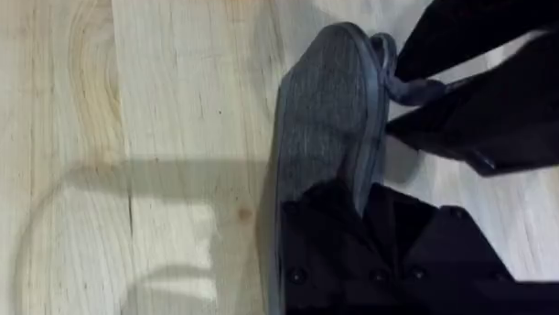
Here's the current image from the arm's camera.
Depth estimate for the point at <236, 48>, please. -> Roughly 28.2 centimetres
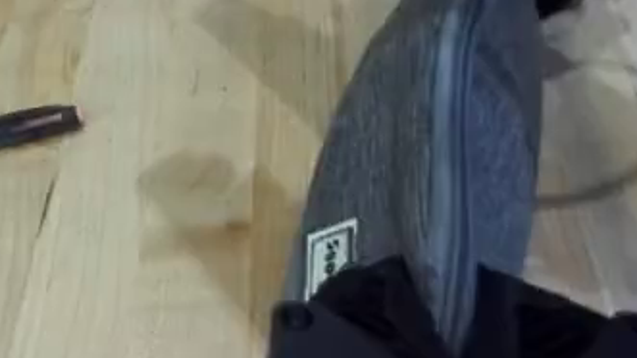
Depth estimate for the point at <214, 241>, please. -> Roughly 28.9 centimetres
